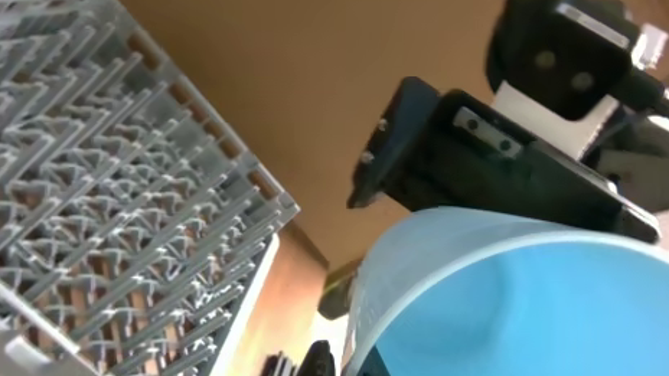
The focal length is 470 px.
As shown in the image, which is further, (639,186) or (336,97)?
(336,97)

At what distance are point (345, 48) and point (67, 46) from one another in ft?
1.474

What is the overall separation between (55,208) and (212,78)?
0.473m

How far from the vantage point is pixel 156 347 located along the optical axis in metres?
0.537

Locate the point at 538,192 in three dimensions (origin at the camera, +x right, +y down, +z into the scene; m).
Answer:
(0.099, 0.002, 0.224)

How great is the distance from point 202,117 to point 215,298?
31.7 cm

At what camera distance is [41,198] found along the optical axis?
53.2cm

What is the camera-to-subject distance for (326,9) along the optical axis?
33.54 inches

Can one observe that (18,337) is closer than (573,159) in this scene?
No

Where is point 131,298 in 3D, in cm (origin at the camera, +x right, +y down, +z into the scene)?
(-23.9, 13.1, 55.4)

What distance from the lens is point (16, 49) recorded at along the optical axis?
1.951ft

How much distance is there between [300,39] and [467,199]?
2.322 ft

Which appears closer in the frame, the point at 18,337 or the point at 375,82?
the point at 18,337

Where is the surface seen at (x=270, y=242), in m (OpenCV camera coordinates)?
(-0.108, 0.093, 0.795)

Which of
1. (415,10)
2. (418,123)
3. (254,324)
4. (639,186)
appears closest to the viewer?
(418,123)

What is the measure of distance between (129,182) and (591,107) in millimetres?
593

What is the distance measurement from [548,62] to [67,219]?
524 millimetres

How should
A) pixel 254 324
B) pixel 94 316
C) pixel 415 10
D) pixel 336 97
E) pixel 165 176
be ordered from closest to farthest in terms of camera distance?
pixel 94 316
pixel 165 176
pixel 254 324
pixel 415 10
pixel 336 97

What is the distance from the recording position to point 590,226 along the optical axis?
8.47 inches

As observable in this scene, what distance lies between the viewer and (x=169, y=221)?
2.164ft

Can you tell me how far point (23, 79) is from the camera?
61.3cm

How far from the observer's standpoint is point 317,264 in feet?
3.280

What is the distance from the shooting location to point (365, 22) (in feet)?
2.784
